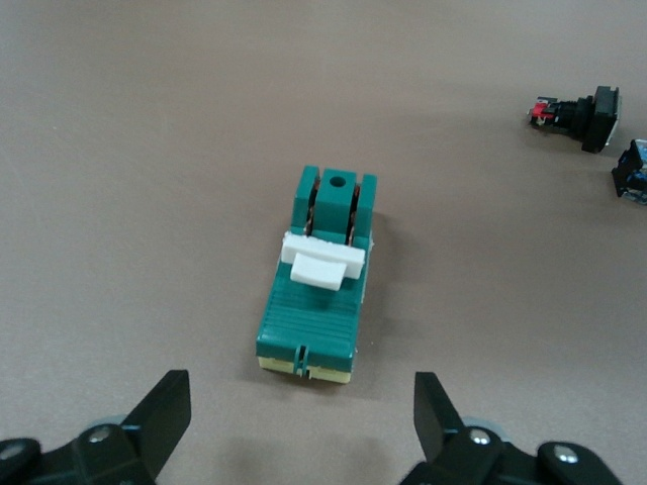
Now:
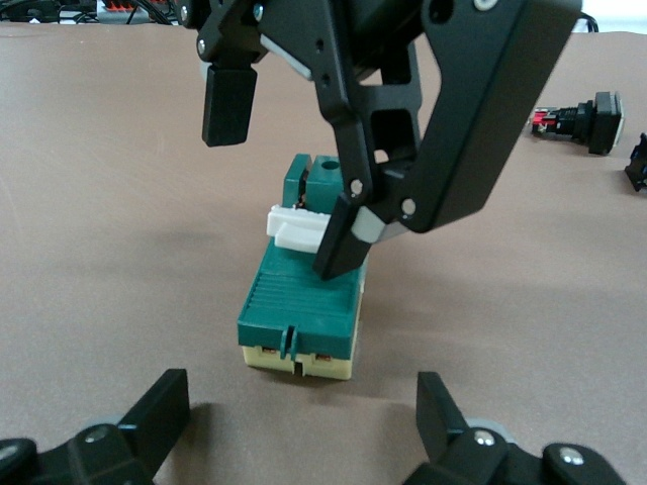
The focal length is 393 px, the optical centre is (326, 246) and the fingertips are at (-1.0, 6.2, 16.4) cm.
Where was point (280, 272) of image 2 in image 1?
[292, 291]
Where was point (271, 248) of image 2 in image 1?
[284, 267]
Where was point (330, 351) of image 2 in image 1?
[334, 365]
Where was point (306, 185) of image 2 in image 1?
[315, 202]
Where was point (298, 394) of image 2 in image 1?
[304, 395]
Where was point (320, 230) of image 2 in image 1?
[331, 262]
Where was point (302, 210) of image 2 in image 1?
[314, 239]
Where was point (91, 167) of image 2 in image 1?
[96, 148]
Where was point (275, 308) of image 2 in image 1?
[288, 327]
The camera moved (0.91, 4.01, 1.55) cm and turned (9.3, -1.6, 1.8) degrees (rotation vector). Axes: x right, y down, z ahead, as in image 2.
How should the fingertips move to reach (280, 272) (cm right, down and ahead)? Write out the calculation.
Match in image 1: (292, 291)
Lens distortion: small
With the camera's turn undone = (292, 291) rotated by (-9.3, 1.6, -1.8) degrees = (305, 358)
Shift in y = 358 − 272 = 86 px
Pixels from centre = 358 − 246 = 112 px
Depth = (focal length × move down − pixels from centre × move ahead) / shift = (393 × 4.01 − 112 × 1.55) / 86 = (1575.93 − 173.6) / 86 = 1402.33 / 86 = 16.3 cm
Right of the camera = (x − centre x) × depth / focal length = (280 − 326) × 16.3 / 393 = -1.9 cm
Down from the camera = (y − centre y) × depth / focal length = (272 − 246) × 16.3 / 393 = 1.1 cm
Offset = (right, down, depth) − fingertips = (-1.9, 1.1, 16.3) − (-1.0, 6.2, 16.4) = (-0.9, -5.1, -0.1) cm
Between the fingers? no
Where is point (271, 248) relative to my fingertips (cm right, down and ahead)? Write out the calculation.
Match in image 1: (284, 267)
Lens distortion: small
With the camera's turn undone = (284, 267) rotated by (-9.3, 1.6, -1.8) degrees = (296, 333)
Shift in y = 333 − 248 = 85 px
Pixels from centre = 333 − 246 = 87 px
Depth = (focal length × move down − pixels from centre × move ahead) / shift = (393 × 4.01 − 87 × 1.55) / 85 = (1575.93 − 134.85) / 85 = 1441.08 / 85 = 17.0 cm
Right of the camera = (x − centre x) × depth / focal length = (271 − 326) × 17.0 / 393 = -2.4 cm
Down from the camera = (y − centre y) × depth / focal length = (248 − 246) × 17.0 / 393 = 0.1 cm
Offset = (right, down, depth) − fingertips = (-2.4, 0.1, 17.0) − (-1.0, 6.2, 16.4) = (-1.4, -6.1, 0.6) cm
Between the fingers? no
